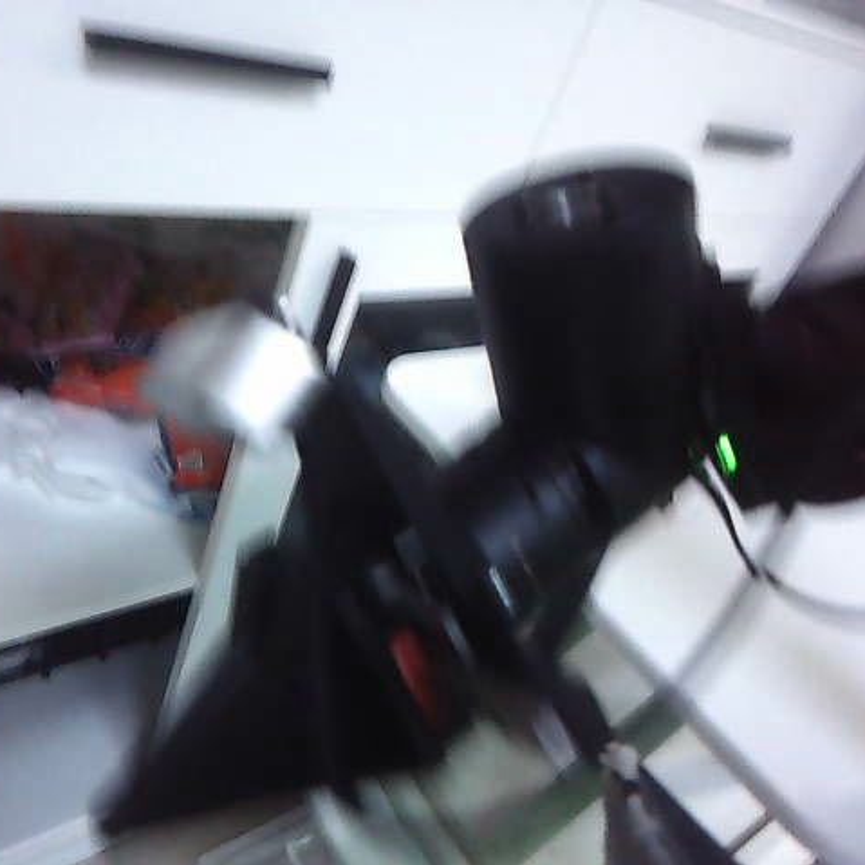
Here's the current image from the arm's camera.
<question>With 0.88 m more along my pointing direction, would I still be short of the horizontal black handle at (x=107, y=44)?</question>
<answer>No.</answer>
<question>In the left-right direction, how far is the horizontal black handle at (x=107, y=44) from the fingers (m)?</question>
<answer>0.123 m left, more or less.</answer>
